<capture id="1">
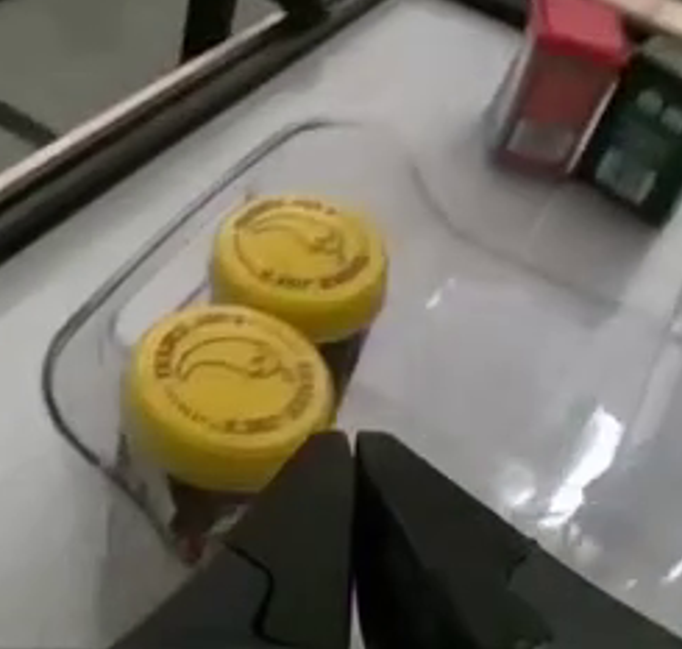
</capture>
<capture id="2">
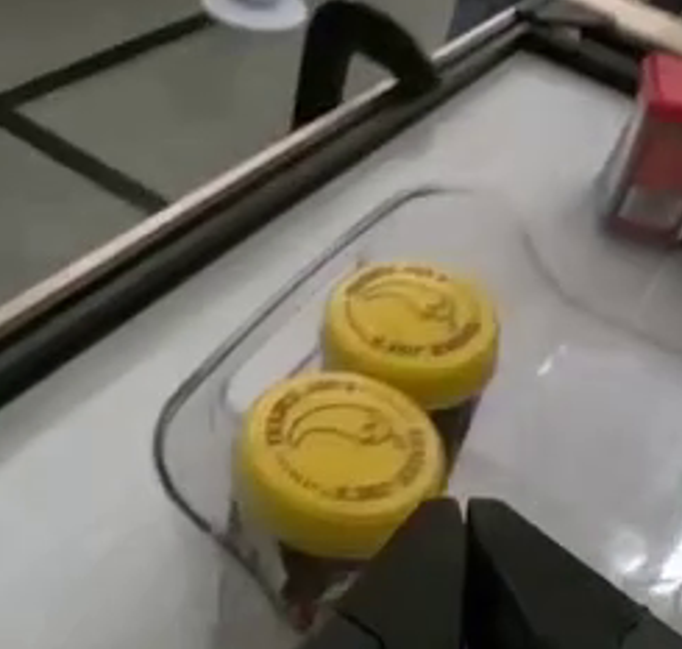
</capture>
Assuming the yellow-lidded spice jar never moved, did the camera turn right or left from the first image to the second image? left
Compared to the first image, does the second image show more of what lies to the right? no
